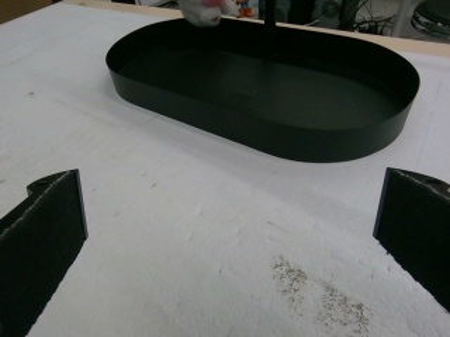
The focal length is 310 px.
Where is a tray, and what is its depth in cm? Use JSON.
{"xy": [298, 93], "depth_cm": 28.2}
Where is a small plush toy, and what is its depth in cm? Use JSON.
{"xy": [204, 17], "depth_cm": 33.3}
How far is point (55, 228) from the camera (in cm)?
7.5
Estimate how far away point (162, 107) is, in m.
0.274
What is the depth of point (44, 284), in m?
0.070
